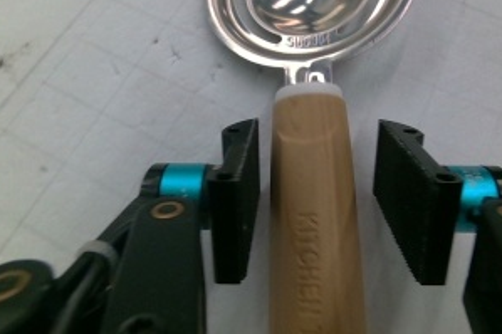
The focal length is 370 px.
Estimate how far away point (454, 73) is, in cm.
12.9
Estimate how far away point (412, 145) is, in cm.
8.2
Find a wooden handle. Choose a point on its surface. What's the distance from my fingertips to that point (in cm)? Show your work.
Where the fingertips would meet: at (314, 156), depth ≈ 11.4 cm
Wooden handle: at (316, 302), depth ≈ 7.6 cm
Ahead = object depth - fingertip depth = 7.6 - 11.4 = -3.8 cm
Right of the fingertips ≈ -0.3 cm
Down from the fingertips ≈ 2.8 cm
Total distance = √(ahead² + right² + down²) = √((-3.8)² + (-0.3)² + 2.8²) = 4.7 cm
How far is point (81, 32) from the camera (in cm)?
13.1
